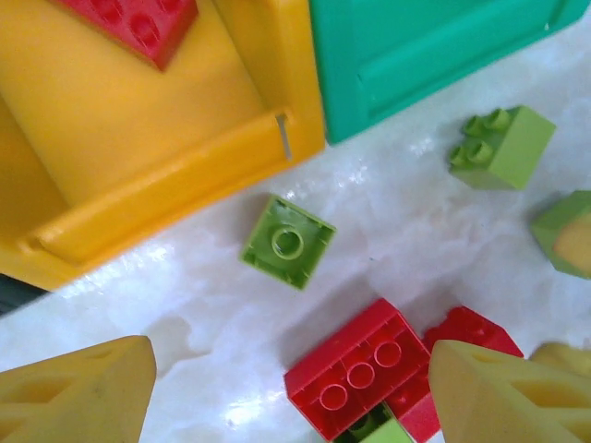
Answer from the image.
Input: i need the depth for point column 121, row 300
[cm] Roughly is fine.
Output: 17
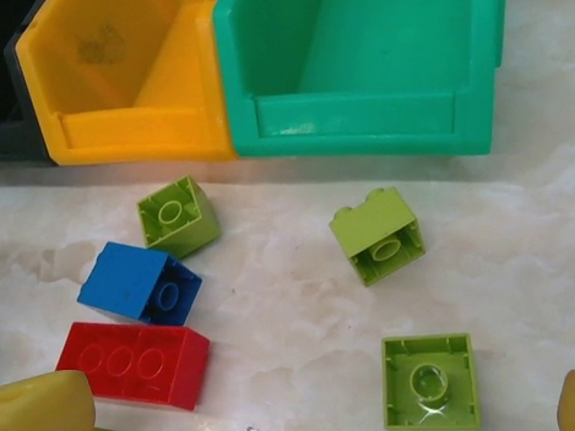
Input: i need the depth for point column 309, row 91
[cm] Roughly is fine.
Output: 28
